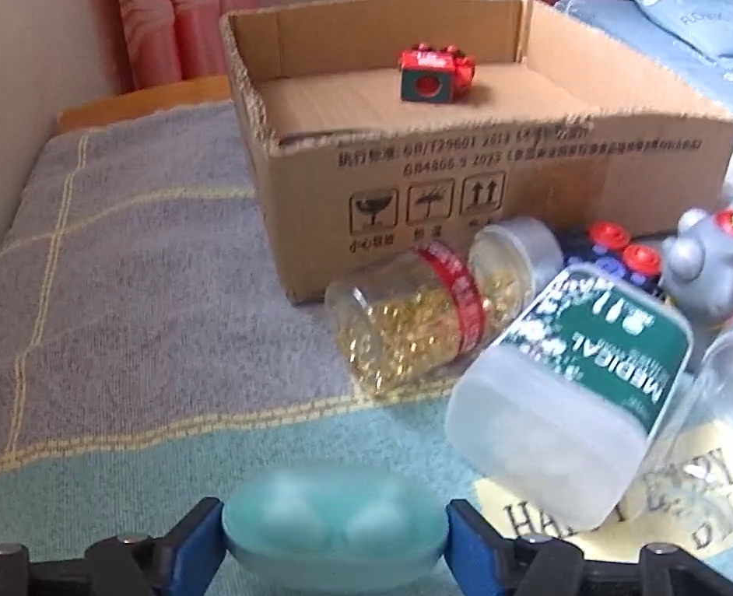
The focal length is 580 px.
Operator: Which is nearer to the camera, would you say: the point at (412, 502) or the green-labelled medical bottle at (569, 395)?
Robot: point at (412, 502)
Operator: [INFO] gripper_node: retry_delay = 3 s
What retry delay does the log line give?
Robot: The retry delay is 3 s.
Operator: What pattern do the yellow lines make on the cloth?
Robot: A large grid or check
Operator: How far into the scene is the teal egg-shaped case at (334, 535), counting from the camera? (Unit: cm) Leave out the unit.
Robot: 12.1
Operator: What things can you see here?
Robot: There is an open cardboard box, a small red and green item, a clear jar of gold bits, a container with a green label, a teal oval object and a grey toy-like figure.
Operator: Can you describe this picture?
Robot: A gripper holds a teal oval object above a cloth-covered surface, with a cardboard box, a jar and other small items lying beyond it.
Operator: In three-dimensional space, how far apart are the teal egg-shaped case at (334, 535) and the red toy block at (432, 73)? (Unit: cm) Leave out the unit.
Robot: 32.4
